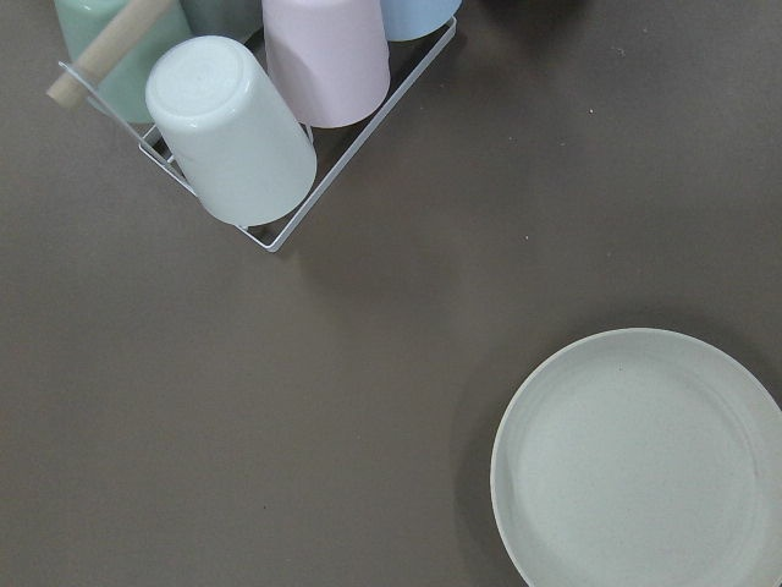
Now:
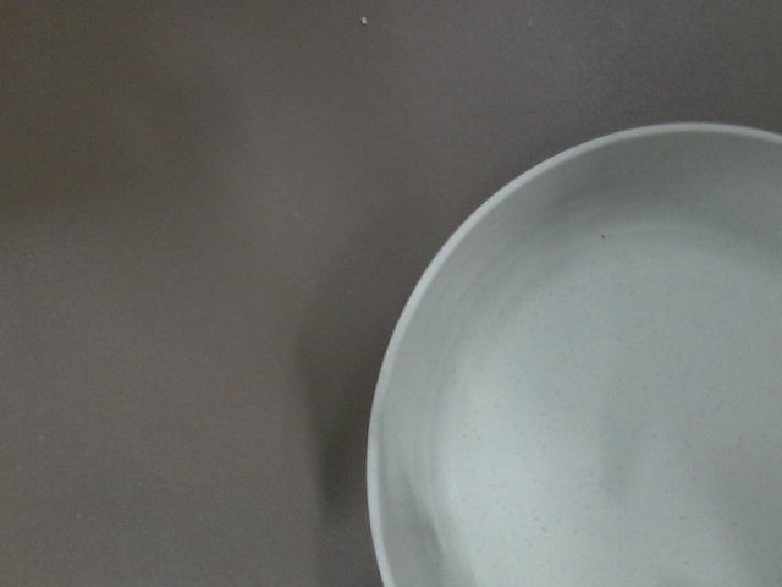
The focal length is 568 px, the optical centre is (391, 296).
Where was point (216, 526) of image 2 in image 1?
[410, 453]
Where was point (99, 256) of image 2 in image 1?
[381, 321]
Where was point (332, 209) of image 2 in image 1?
[489, 322]
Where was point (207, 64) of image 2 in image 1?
[444, 241]
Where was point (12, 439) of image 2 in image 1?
[331, 394]
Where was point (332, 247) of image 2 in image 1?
[485, 340]
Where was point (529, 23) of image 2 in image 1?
[603, 250]
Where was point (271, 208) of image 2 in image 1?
[461, 316]
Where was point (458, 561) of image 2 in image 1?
[515, 494]
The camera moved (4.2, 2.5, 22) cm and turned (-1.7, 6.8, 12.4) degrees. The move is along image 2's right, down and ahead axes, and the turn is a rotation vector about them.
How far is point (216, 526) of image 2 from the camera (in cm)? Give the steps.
Match in image 1: (410, 453)
Lens distortion: small
Without the rotation = (410, 453) rotated by (1.7, -6.8, -12.4) degrees = (374, 435)
Parallax in x = 374 - 216 = 158 px
Pixels from centre = 374 - 391 = -17 px
Depth = (focal length * move right - pixels from centre * move ahead) / parallax = (568 * 4.2 - (-17) * 22) / 158 = (2385.6 - (-374)) / 158 = 2759.6 / 158 = 17.5 cm
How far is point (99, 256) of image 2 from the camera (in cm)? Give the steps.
Match in image 1: (381, 321)
Lens distortion: small
Without the rotation = (381, 321) rotated by (1.7, -6.8, -12.4) degrees = (318, 313)
Parallax in x = 318 - 99 = 219 px
Pixels from centre = 318 - 391 = -73 px
Depth = (focal length * move right - pixels from centre * move ahead) / parallax = (568 * 4.2 - (-73) * 22) / 219 = (2385.6 - (-1606)) / 219 = 3991.6 / 219 = 18.2 cm
